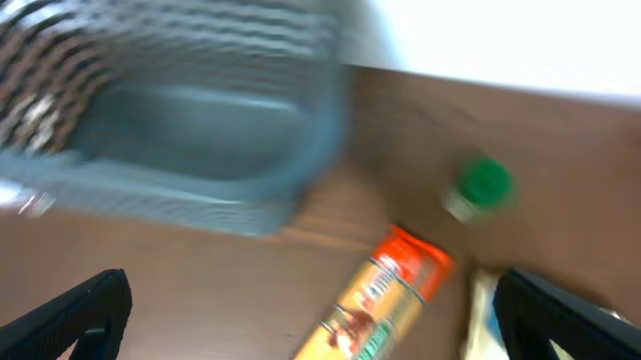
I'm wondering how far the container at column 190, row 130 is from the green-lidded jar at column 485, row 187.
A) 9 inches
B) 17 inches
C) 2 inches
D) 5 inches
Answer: B
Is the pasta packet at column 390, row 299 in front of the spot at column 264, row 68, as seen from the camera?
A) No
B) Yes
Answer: B
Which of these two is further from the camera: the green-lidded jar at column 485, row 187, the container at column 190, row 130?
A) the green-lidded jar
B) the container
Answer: B
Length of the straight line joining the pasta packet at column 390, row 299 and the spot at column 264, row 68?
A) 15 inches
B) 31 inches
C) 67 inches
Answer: A
